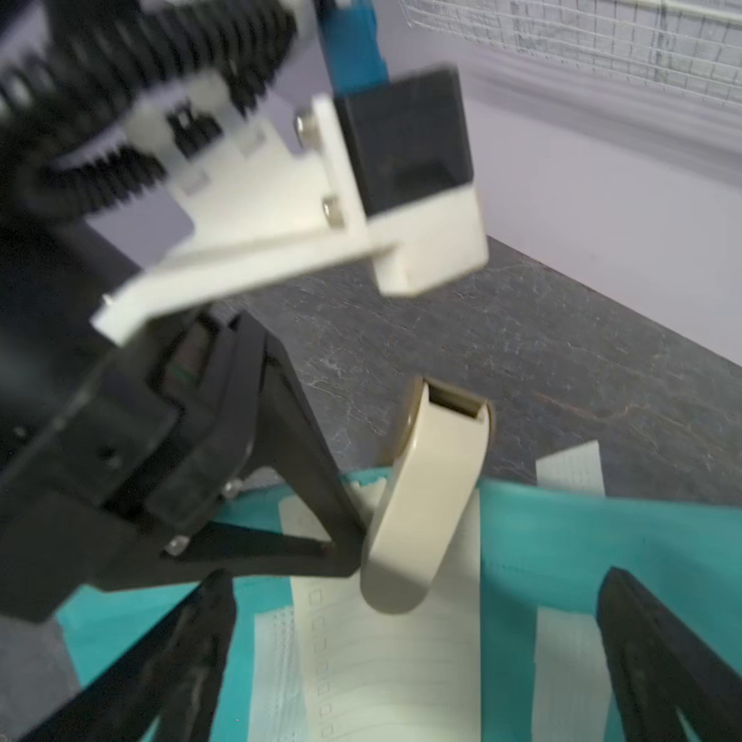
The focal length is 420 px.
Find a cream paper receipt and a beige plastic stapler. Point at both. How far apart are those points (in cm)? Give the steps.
Cream paper receipt: at (397, 669), depth ≈ 14.3 cm
Beige plastic stapler: at (426, 507), depth ≈ 12.6 cm
Difference in the image plane ≈ 5.8 cm
Depth difference = 14.3 - 12.6 = 1.7 cm
Distance = sqrt(difference in the image plane^2 + depth difference^2) = sqrt(5.8^2 + 1.7^2) = 6.0 cm
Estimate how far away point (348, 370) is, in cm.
46.4
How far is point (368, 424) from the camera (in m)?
0.42
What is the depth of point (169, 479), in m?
0.08
